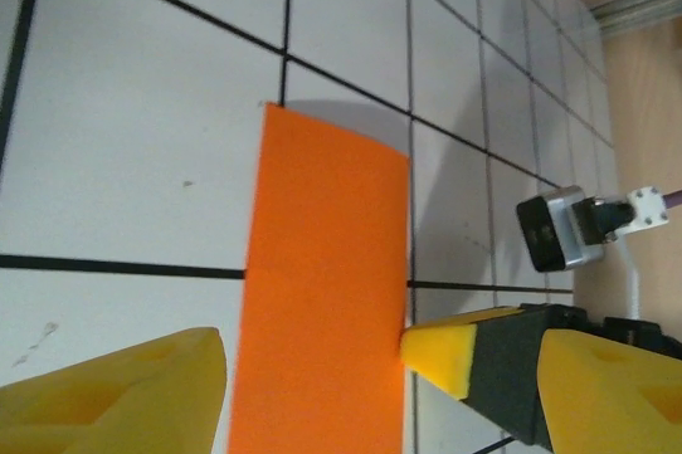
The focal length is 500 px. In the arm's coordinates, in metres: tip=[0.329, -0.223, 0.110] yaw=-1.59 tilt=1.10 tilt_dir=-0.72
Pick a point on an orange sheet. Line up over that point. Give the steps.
Orange sheet: at (317, 403)
Spot straight below the gripper: (122, 338)
Gap right in the picture: about 0.086 m
Gap up in the picture: about -0.028 m
Picture right, in the arm's axes = (cos(yaw), sin(yaw)) = (cos(-1.59), sin(-1.59)) = (-0.019, -1.000)
Picture up, in the arm's axes = (-sin(yaw), cos(yaw)) = (1.000, -0.019)
Move = gap right * picture right + gap up * picture up = 0.086 * (-0.019, -1.000) + (-0.028) * (1.000, -0.019) = (-0.030, -0.085) m
Goal = tip + move = (0.329, -0.223) + (-0.030, -0.085) = (0.299, -0.308) m
Length of the move = sqrt((-0.030)^2 + (-0.085)^2) = 0.090 m
Already lined up (within 0.02 m)? 0.090 >= 0.02, so no
